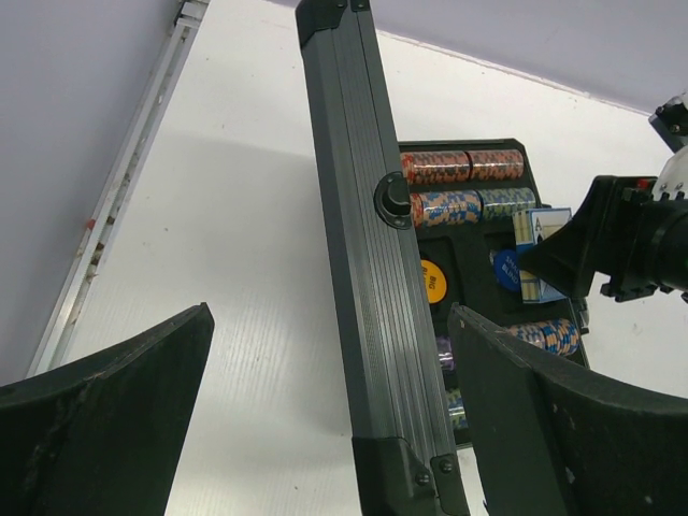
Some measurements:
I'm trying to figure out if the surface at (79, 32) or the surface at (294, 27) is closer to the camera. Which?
Closer: the surface at (79, 32)
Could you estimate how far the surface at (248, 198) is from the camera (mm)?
I'd say 490 millimeters.
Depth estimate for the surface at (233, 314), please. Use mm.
It's roughly 447 millimeters from the lens.
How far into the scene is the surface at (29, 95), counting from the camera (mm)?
The camera is 358 millimeters from the surface at (29, 95).
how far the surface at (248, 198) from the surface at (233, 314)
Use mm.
~137 millimeters
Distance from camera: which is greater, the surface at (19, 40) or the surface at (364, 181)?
The surface at (19, 40), it's more distant.
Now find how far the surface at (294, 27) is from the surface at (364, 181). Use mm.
Close to 455 millimeters.
